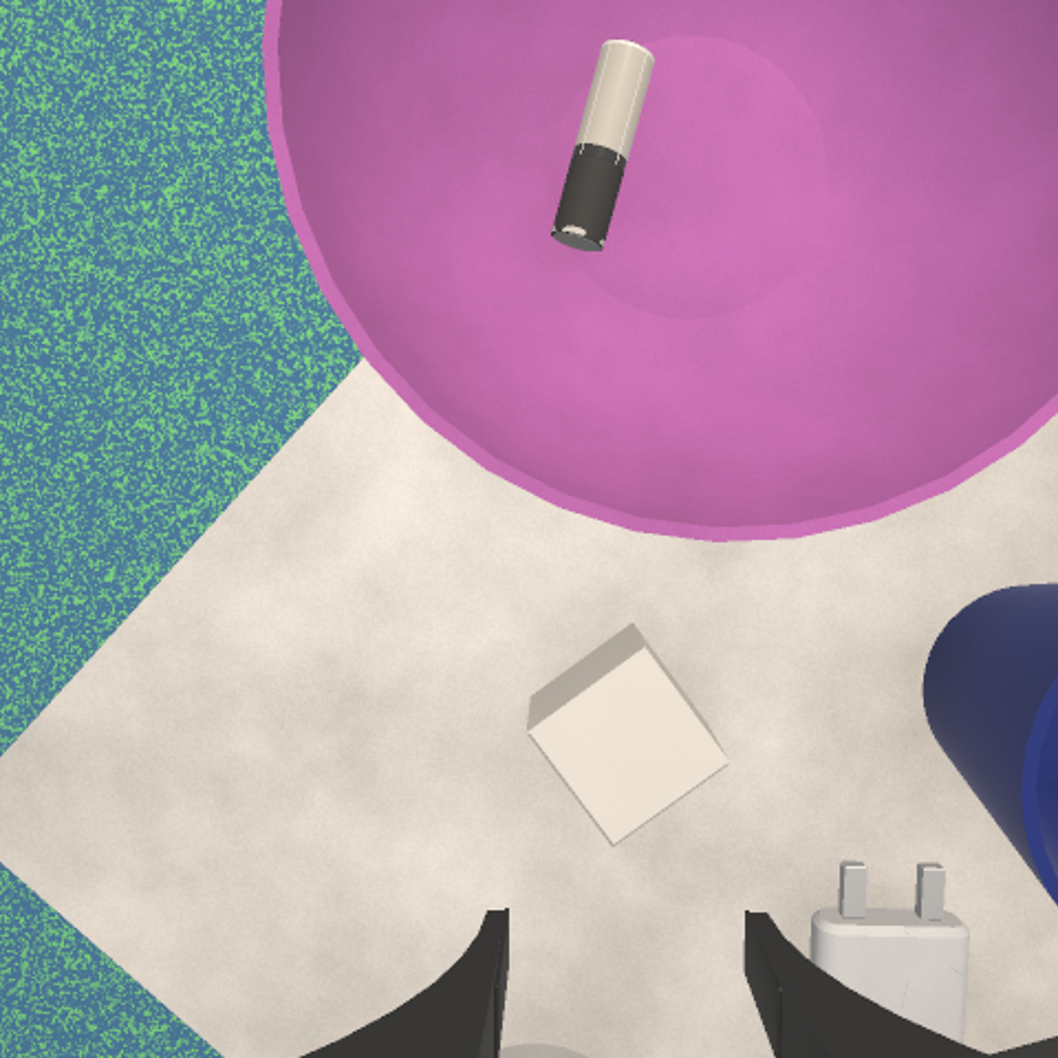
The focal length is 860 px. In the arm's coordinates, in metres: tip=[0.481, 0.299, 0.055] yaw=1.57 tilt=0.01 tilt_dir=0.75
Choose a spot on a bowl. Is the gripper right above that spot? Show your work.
Bowl: at (759, 234)
Spot straight below the gripper: (599, 758)
Offset right in the picture ≈ 0.044 m
Offset up in the picture ≈ 0.136 m
Picture right, in the arm's axes = (cos(yaw), sin(yaw)) = (cos(1.57), sin(1.57)) = (0.001, 1.000)
Picture up, in the arm's axes = (-sin(yaw), cos(yaw)) = (-1.000, 0.001)
Move = offset right × picture right + offset up × picture up = 0.044 × (0.001, 1.000) + 0.136 × (-1.000, 0.001) = (-0.136, 0.044) m
New position = tip + move = (0.481, 0.299) + (-0.136, 0.044) = (0.345, 0.343) m
Distance to move = √((-0.136)² + 0.044²) = 0.143 m
Lined up (within 0.02 m)? 0.143 ≥ 0.02, so no
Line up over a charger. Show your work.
Charger: at (898, 951)
Spot straight below the gripper: (599, 758)
Offset right in the picture ≈ 0.085 m
Offset up in the picture ≈ -0.061 m
Picture right, in the arm's axes = (cos(yaw), sin(yaw)) = (cos(1.57), sin(1.57)) = (0.001, 1.000)
Picture up, in the arm's axes = (-sin(yaw), cos(yaw)) = (-1.000, 0.001)
Move = offset right × picture right + offset up × picture up = 0.085 × (0.001, 1.000) + (-0.061) × (-1.000, 0.001) = (0.061, 0.085) m
New position = tip + move = (0.481, 0.299) + (0.061, 0.085) = (0.542, 0.384) m
Distance to move = √(0.061² + 0.085²) = 0.105 m
Lined up already (within 0.02 m)? 0.105 ≥ 0.02, so no
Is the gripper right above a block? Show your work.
Block: at (622, 735)
Spot straight below the gripper: (599, 758)
Offset right in the picture ≈ 0.006 m
Offset up in the picture ≈ 0.006 m
Picture right, in the arm's axes = (cos(yaw), sin(yaw)) = (cos(1.57), sin(1.57)) = (0.001, 1.000)
Picture up, in the arm's axes = (-sin(yaw), cos(yaw)) = (-1.000, 0.001)
Move = offset right × picture right + offset up × picture up = 0.006 × (0.001, 1.000) + 0.006 × (-1.000, 0.001) = (-0.006, 0.006) m
New position = tip + move = (0.481, 0.299) + (-0.006, 0.006) = (0.475, 0.305) m
Distance to move = √((-0.006)² + 0.006²) = 0.008 m
Lined up (within 0.02 m)? 0.008 < 0.02, so yes
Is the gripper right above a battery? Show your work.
Battery: at (602, 144)
Spot straight below the gripper: (599, 758)
Offset right in the picture ≈ 0.001 m
Offset up in the picture ≈ 0.154 m
Picture right, in the arm's axes = (cos(yaw), sin(yaw)) = (cos(1.57), sin(1.57)) = (0.001, 1.000)
Picture up, in the arm's axes = (-sin(yaw), cos(yaw)) = (-1.000, 0.001)
Move = offset right × picture right + offset up × picture up = 0.001 × (0.001, 1.000) + 0.154 × (-1.000, 0.001) = (-0.154, 0.001) m
New position = tip + move = (0.481, 0.299) + (-0.154, 0.001) = (0.327, 0.300) m
Distance to move = √((-0.154)² + 0.001²) = 0.154 m
Lined up (within 0.02 m)? 0.154 ≥ 0.02, so no
